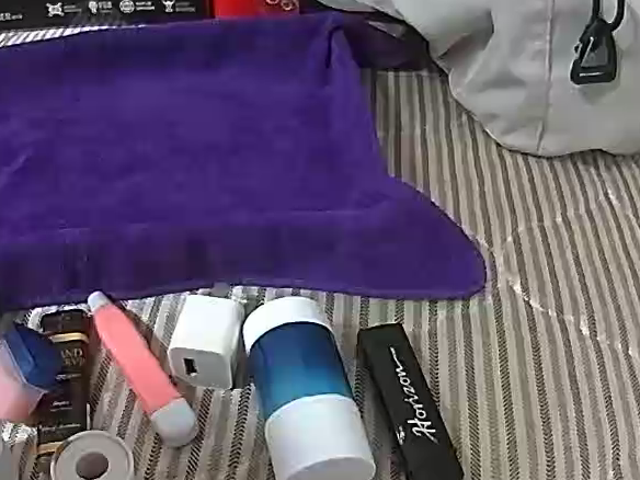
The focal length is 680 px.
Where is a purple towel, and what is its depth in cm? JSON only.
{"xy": [216, 150], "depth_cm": 37.5}
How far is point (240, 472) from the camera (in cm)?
25.8
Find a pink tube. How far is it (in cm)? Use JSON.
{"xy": [173, 418], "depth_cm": 26.0}
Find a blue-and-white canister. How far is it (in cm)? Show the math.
Pixel: (319, 447)
Edges: (261, 410), (350, 388)
Size in the image = sqrt((350 - 261)**2 + (410 - 388)**2) = 92 px
Physical size ~ 3.3 cm
Depth = focal length * physical size / size in the image = 680 * 3.3 / 92 = 24.4 cm
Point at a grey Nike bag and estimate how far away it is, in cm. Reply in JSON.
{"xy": [593, 2], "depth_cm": 29.8}
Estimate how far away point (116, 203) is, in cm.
34.8
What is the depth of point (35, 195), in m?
0.354
